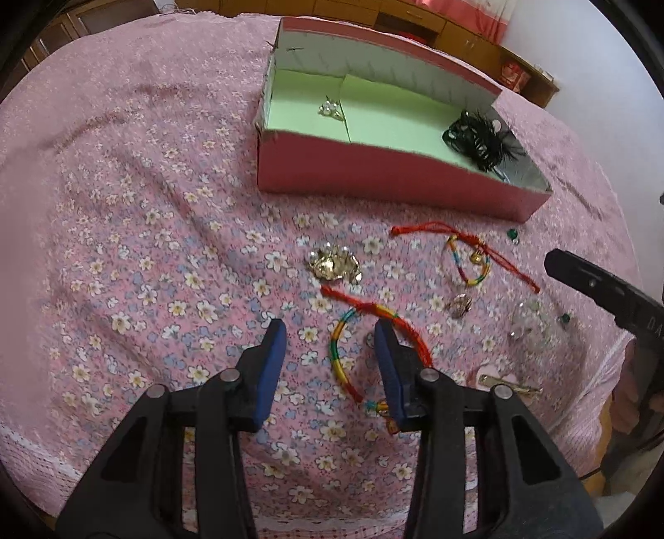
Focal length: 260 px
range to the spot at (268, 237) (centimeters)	13.8
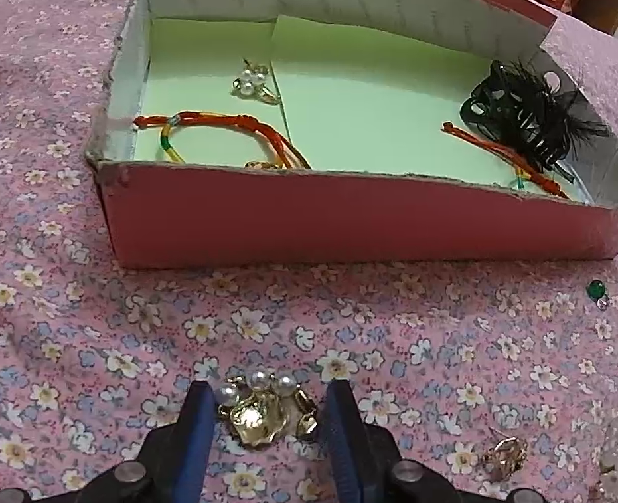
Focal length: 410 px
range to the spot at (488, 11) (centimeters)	22.1
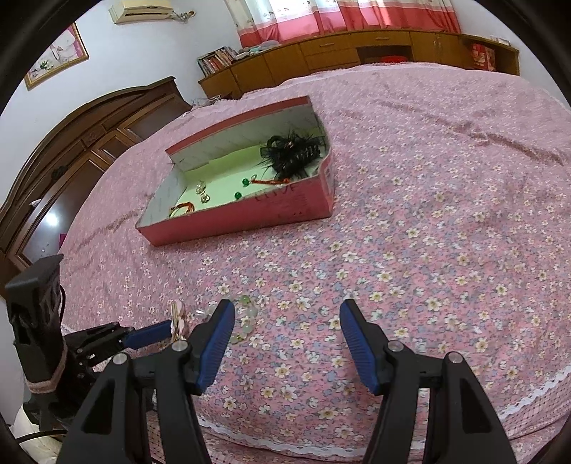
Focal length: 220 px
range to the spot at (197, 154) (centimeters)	33.7
